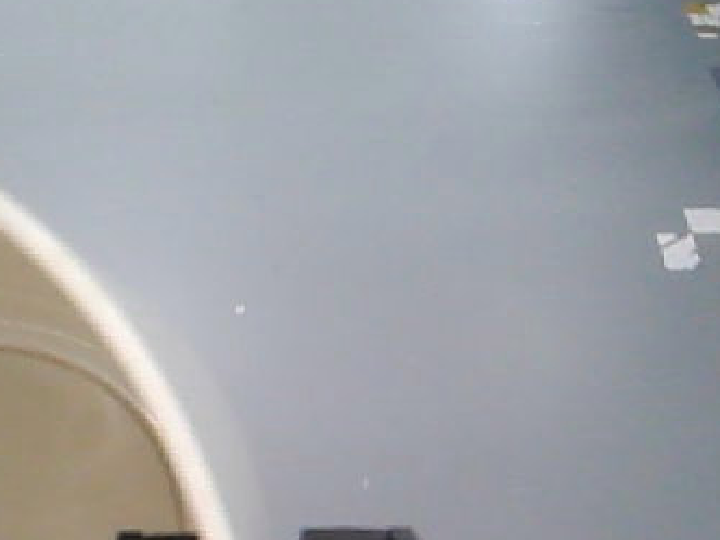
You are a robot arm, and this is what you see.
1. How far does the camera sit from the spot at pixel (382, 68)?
71.9 inches
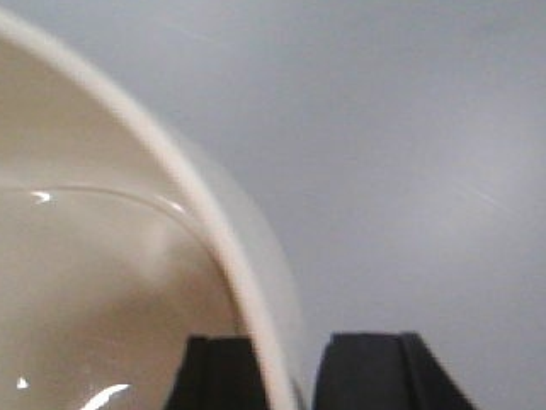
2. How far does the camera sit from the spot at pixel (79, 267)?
6.7 inches
